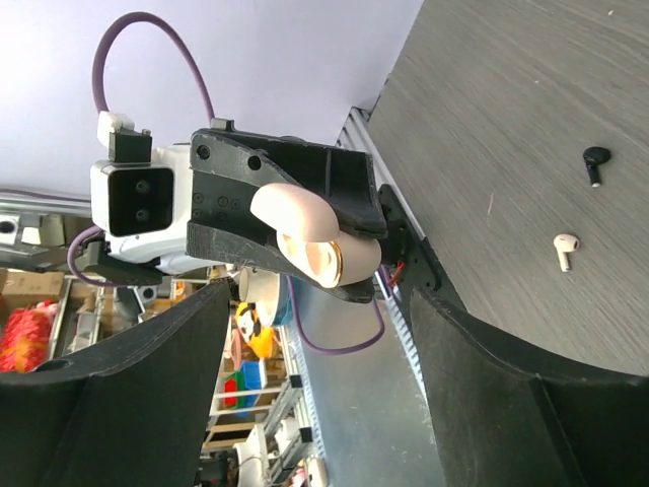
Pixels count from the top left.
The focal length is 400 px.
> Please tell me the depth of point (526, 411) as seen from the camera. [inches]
It's about 2.5in away.
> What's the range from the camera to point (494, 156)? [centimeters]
I'd estimate 42.3cm.
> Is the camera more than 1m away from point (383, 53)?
No.
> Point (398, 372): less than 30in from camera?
Yes.
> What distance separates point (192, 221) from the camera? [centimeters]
Point (192, 221) sits about 23.3cm away.
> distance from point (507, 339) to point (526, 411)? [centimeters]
Straight line: 2.8cm.
